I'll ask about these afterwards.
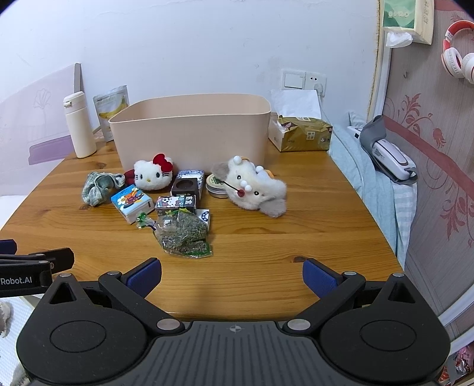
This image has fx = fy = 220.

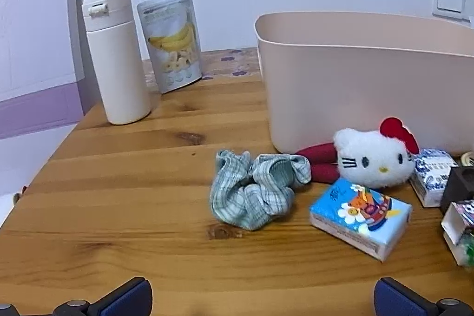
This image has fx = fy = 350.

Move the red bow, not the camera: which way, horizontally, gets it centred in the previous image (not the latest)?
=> right
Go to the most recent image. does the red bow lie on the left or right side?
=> right
